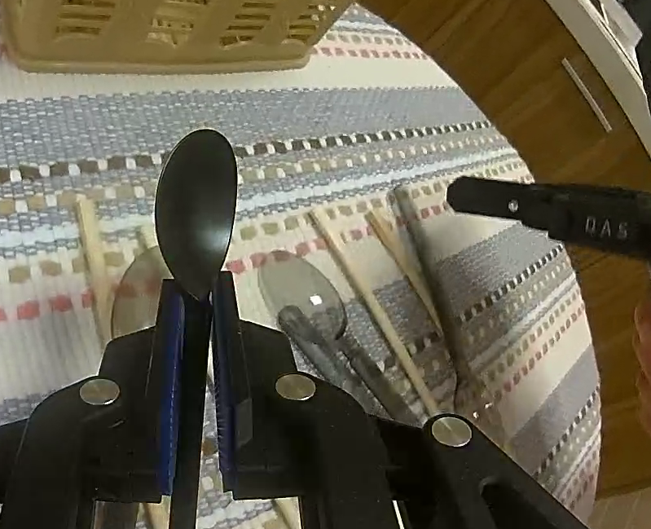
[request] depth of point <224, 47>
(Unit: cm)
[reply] 23.9
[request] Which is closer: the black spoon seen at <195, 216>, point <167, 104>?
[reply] black spoon seen at <195, 216>
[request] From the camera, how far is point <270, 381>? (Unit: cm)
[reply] 9.0
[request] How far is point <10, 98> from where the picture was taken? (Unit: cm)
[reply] 17.8
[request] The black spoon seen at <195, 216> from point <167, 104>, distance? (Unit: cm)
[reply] 13.9
